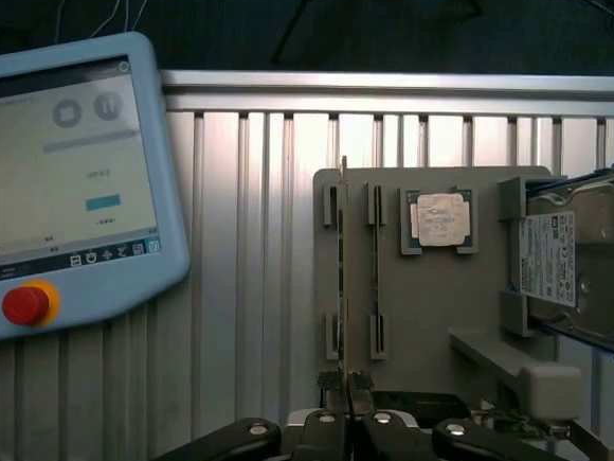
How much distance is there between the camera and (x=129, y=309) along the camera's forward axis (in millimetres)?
339

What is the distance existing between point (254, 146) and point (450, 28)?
1.070 meters

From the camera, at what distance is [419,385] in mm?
352

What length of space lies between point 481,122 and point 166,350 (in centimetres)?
34.4

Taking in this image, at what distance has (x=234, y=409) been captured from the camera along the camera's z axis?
14.34 inches

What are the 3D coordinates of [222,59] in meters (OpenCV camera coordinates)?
(-0.241, -0.489, 1.214)

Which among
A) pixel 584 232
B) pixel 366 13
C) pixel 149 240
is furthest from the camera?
pixel 366 13

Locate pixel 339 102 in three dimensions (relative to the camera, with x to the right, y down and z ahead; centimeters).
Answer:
(2.9, -11.4, 37.4)

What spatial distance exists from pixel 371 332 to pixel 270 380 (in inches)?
3.98

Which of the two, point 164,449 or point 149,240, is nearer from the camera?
point 149,240

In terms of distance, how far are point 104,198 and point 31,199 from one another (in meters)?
0.062

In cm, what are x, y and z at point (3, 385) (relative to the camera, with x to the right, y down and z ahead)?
(-27.1, 13.8, 37.1)

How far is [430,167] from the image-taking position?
0.361 meters

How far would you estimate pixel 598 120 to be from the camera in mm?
369

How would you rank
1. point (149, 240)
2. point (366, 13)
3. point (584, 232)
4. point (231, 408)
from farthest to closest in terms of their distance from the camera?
point (366, 13)
point (231, 408)
point (149, 240)
point (584, 232)

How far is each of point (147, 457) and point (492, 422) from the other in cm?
29.4

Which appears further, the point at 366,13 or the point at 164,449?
the point at 366,13

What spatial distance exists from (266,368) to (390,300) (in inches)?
4.88

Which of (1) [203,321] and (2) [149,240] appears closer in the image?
(2) [149,240]

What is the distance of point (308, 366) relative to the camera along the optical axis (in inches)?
14.30

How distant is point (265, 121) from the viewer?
1.234 feet

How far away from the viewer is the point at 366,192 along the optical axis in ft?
1.132

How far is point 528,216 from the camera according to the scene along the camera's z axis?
31.7 centimetres
